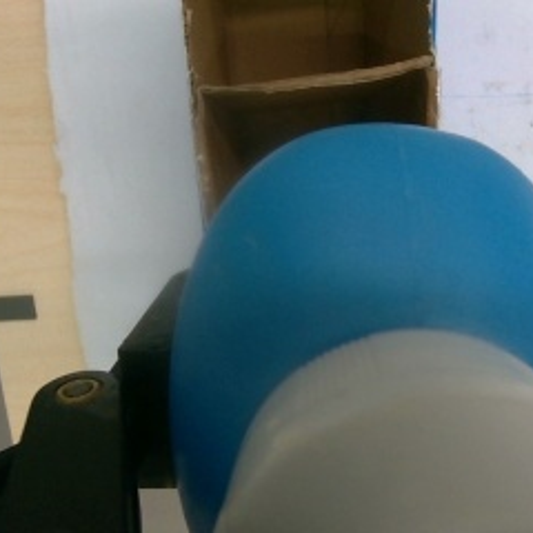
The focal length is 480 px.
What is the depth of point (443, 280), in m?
0.078
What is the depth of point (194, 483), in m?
0.083
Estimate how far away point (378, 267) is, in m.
0.078
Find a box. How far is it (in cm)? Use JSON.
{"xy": [307, 65], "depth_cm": 34.6}
